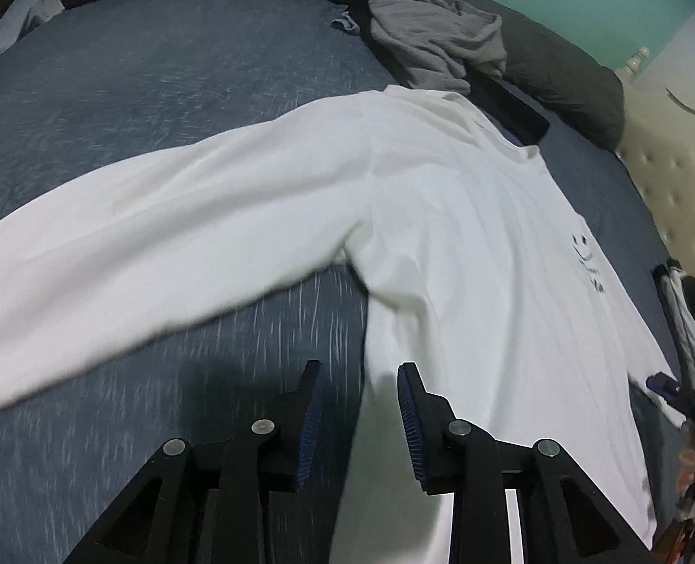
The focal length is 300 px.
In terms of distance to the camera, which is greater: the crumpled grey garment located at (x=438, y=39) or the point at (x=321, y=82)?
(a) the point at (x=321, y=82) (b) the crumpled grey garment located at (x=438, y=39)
b

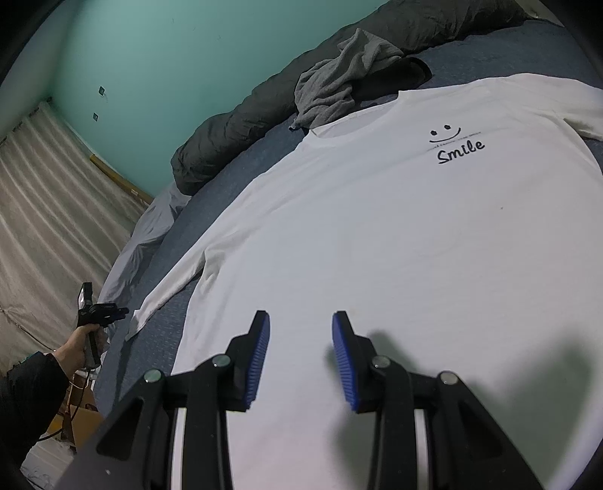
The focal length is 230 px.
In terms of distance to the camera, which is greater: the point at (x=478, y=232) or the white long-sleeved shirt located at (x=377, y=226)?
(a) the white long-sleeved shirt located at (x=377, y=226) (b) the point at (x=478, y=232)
a

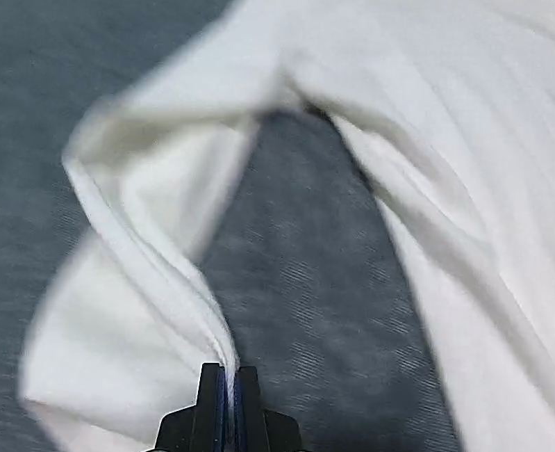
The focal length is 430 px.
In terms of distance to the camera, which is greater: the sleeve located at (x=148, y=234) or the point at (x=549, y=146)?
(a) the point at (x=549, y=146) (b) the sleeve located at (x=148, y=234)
a

